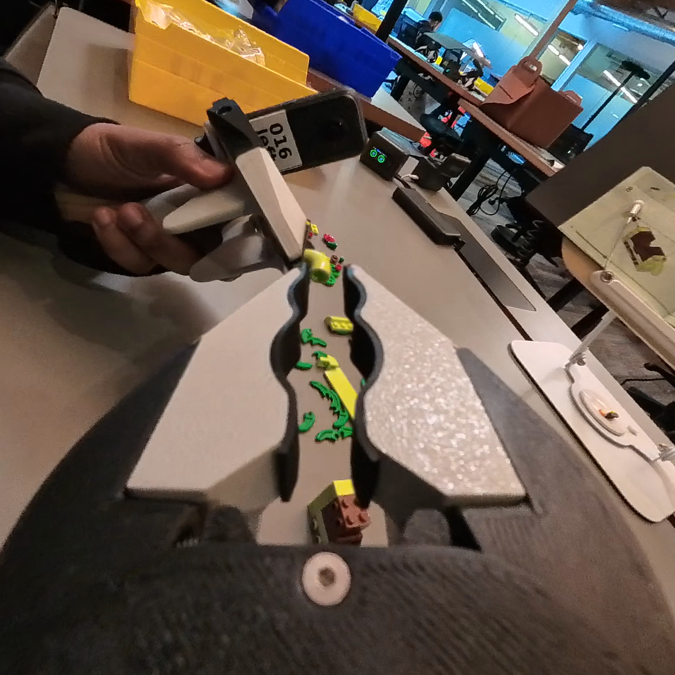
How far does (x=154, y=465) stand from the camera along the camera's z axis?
69 millimetres

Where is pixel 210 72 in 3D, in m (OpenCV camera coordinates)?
(-0.150, -0.316, 0.441)

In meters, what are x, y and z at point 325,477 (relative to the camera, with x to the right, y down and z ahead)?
(-0.008, 0.087, 0.261)

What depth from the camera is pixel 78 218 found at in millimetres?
233

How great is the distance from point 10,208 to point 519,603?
31.5cm

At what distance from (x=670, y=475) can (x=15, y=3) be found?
52.13 inches

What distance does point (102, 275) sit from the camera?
0.272 meters

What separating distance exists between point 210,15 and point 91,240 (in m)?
0.528

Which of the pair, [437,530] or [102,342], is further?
[102,342]

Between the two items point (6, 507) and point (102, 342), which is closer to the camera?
point (6, 507)

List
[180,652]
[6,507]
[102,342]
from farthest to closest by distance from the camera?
[102,342] > [6,507] > [180,652]

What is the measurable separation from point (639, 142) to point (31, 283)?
58.0cm

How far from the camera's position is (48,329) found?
0.748 ft

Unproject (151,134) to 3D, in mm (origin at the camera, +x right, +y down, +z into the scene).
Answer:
(-100, -110, 201)

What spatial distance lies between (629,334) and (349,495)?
13.265ft

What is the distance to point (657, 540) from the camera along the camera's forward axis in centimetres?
40.3

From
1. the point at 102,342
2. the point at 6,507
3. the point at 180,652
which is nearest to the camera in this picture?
the point at 180,652

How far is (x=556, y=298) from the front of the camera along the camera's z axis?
2083 mm

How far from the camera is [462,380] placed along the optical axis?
87mm

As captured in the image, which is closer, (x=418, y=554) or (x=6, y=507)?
(x=418, y=554)

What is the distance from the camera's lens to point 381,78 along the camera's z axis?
85.6 centimetres

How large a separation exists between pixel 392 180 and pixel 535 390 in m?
0.471

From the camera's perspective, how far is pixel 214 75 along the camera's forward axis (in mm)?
445
